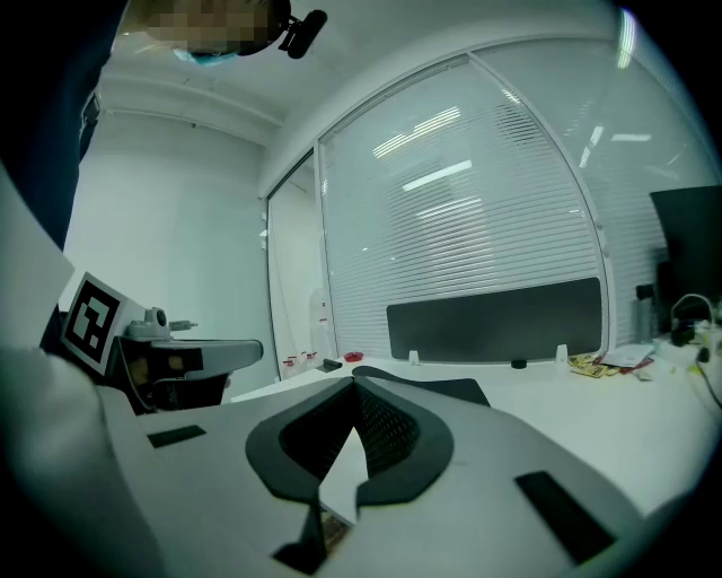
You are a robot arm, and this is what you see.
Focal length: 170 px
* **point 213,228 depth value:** 124.5 cm
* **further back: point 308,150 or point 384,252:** point 308,150
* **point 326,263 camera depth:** 101.6 cm
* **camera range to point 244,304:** 142.0 cm
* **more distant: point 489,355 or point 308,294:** point 308,294
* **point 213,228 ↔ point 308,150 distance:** 110.5 cm
